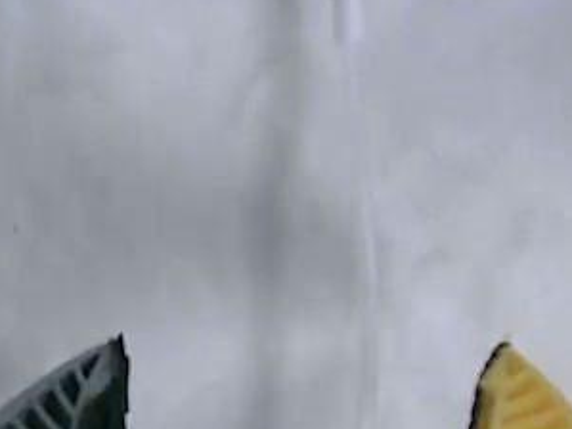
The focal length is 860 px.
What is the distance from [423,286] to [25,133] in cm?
6.8

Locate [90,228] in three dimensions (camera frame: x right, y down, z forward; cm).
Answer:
(-3.1, 0.2, 13.5)

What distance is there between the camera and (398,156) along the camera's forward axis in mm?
138

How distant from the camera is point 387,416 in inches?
5.59

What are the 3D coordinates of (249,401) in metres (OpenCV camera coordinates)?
(-0.006, 0.030, 0.140)

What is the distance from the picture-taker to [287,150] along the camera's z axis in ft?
0.45

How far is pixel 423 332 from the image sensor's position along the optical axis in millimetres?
141

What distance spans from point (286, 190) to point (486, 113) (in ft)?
0.11

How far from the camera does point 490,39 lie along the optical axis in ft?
0.45

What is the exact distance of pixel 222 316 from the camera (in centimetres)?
13.8

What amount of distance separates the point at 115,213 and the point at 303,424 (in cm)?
4.6

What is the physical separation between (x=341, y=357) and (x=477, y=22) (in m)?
0.06

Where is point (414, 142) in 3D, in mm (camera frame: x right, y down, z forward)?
(20, -11, 138)

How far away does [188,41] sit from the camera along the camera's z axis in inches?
5.26

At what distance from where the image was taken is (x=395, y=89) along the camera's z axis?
0.14 m

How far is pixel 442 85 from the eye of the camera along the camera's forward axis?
0.451 ft
